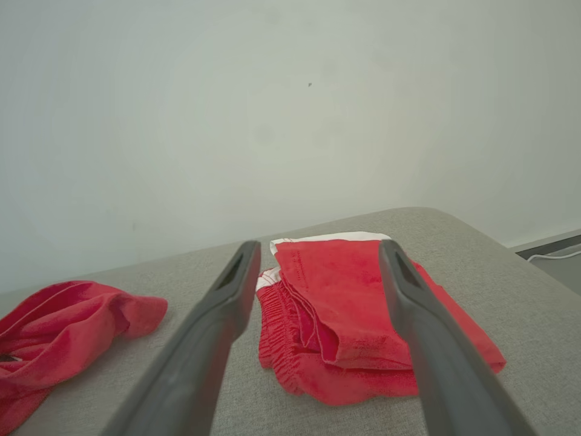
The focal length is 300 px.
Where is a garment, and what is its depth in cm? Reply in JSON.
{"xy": [333, 349], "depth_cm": 17.9}
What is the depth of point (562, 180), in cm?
76.4
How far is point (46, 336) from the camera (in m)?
0.232
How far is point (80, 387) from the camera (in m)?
0.222
